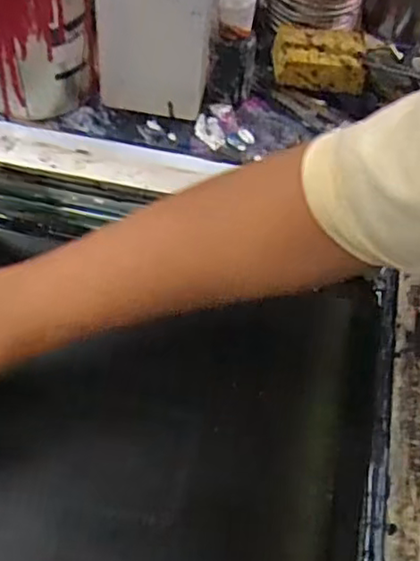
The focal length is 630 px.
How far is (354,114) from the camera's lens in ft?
2.083

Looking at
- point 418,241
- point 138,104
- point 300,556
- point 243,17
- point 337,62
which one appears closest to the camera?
point 418,241

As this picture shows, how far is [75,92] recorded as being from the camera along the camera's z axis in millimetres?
588

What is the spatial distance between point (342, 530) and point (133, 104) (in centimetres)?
53.0

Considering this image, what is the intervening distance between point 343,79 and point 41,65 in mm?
299

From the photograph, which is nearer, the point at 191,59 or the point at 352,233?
the point at 352,233

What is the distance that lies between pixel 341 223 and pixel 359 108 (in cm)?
32.3

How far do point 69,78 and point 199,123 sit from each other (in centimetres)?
12.7

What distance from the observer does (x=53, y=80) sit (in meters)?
0.568

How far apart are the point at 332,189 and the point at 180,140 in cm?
27.6

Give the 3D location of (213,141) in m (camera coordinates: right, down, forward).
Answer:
(0.003, -0.133, 0.595)

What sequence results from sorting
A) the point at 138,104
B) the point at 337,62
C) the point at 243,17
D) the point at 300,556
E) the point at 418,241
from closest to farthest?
1. the point at 418,241
2. the point at 300,556
3. the point at 243,17
4. the point at 337,62
5. the point at 138,104

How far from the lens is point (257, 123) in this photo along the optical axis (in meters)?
0.617

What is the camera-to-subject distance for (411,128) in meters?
0.322

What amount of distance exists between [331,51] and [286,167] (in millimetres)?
307

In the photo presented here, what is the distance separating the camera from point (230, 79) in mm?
605

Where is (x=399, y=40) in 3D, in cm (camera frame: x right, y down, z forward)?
(23.3, -29.6, 74.3)

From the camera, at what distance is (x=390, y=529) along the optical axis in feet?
1.187

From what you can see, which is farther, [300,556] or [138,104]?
[138,104]

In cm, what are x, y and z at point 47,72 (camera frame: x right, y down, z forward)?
(-14.4, -18.6, 55.9)

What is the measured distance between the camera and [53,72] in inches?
22.14

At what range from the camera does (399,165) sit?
31.6 cm
